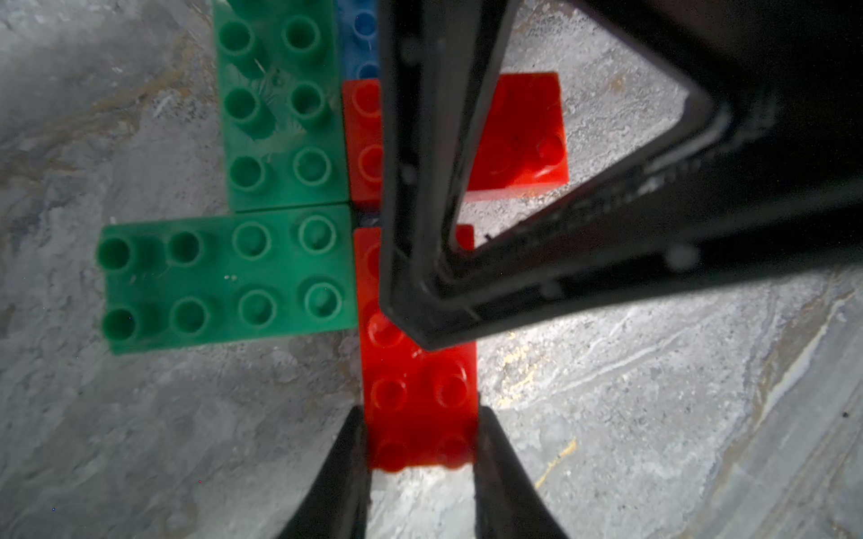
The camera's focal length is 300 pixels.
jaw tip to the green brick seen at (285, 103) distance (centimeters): 9.9
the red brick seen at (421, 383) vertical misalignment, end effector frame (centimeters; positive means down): -2.2
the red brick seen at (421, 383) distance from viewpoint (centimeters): 8.2
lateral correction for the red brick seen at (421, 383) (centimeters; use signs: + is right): -0.1
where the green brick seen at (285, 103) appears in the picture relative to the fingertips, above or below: above
